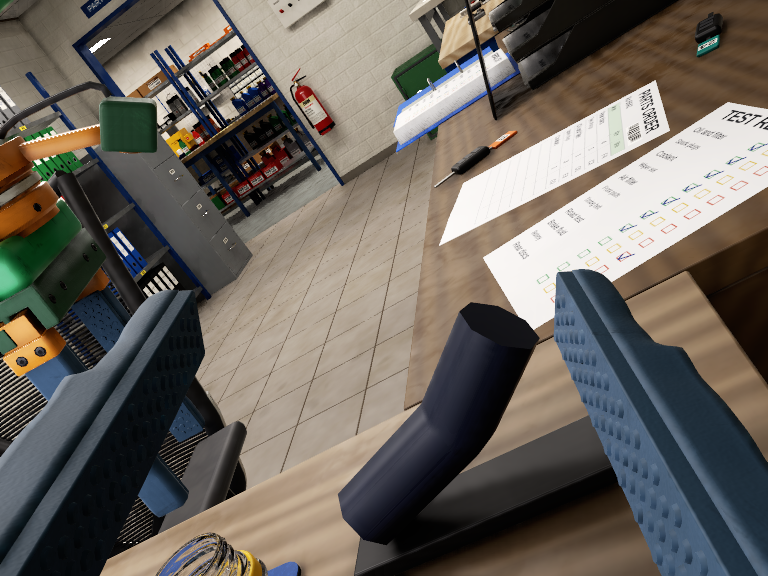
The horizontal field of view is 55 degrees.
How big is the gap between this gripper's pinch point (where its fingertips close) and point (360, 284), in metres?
3.382

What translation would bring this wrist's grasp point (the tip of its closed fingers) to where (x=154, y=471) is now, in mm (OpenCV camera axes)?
(-108, 82, 183)

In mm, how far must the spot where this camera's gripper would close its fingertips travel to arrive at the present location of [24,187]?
224

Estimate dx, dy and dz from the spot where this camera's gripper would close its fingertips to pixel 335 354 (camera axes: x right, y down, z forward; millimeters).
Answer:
(-195, 264, 2798)

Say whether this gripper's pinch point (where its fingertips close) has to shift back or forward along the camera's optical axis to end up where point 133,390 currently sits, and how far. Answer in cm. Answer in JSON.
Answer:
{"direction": "back", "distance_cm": 4.2}

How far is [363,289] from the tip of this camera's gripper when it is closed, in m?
3.289

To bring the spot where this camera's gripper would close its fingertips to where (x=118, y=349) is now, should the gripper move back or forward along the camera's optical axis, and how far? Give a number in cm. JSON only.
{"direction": "back", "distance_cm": 2.9}

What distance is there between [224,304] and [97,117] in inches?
89.17

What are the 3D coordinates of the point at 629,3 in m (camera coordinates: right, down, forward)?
(0.423, -0.490, 1.262)

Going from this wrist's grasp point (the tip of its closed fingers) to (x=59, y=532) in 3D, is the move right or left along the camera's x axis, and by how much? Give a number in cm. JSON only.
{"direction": "left", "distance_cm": 4.1}

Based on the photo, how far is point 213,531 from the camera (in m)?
0.604

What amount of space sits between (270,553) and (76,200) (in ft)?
2.919

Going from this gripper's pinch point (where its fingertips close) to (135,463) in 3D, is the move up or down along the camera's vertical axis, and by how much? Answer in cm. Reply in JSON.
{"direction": "down", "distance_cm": 2.4}

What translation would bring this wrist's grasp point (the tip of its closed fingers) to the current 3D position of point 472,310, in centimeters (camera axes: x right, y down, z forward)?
(4.8, 0.6, 21.3)

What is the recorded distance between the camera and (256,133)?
8.420 meters

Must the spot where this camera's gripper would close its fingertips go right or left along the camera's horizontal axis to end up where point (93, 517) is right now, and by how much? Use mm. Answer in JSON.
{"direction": "left", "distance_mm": 41}

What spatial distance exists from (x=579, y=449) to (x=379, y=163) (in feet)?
18.566

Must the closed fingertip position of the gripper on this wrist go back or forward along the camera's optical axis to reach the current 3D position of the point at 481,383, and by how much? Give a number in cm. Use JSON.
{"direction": "forward", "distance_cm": 19.9}

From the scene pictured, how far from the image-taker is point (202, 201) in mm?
5586

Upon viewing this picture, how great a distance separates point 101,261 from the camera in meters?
0.379
